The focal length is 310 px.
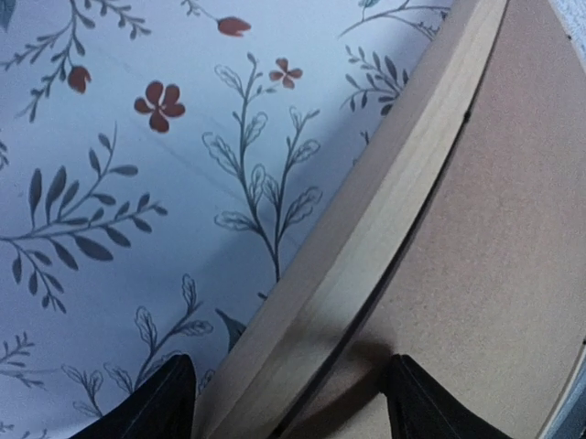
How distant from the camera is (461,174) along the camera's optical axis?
10.6 centimetres

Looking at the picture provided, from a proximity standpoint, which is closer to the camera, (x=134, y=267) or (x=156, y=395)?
(x=156, y=395)

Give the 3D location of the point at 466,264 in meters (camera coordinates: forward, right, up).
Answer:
(0.106, 0.067, -0.019)

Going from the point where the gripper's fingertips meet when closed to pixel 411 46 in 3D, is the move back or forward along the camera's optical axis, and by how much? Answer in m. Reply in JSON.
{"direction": "forward", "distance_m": 0.031}

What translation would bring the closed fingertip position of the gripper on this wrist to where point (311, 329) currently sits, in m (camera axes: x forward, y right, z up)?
(-0.014, 0.005, 0.021)

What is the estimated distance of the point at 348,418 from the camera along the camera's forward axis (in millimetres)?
99

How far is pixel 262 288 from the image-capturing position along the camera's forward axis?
106 millimetres

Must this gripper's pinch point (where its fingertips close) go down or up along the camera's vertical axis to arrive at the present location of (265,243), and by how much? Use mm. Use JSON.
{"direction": "up", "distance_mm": 42}

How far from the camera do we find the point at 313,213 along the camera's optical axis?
111 millimetres

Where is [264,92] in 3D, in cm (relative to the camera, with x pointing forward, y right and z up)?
(10.3, -0.9, 4.3)

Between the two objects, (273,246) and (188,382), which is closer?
(188,382)

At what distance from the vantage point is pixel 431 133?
8.5 centimetres

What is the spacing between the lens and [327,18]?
0.359 ft

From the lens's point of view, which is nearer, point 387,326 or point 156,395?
point 156,395

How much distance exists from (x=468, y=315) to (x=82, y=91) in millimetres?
163

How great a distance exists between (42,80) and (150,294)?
0.083 meters

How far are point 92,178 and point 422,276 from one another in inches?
4.53

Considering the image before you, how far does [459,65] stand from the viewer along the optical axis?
8.7cm

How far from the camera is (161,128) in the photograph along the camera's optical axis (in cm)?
9.2

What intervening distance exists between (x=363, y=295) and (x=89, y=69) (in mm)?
112

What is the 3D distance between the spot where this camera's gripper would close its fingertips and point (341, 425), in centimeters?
3.4

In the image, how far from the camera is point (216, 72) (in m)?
0.096

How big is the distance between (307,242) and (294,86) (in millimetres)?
56

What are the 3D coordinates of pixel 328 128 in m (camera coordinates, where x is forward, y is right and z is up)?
(0.111, 0.014, 0.032)

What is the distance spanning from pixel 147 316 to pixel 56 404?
0.188 ft
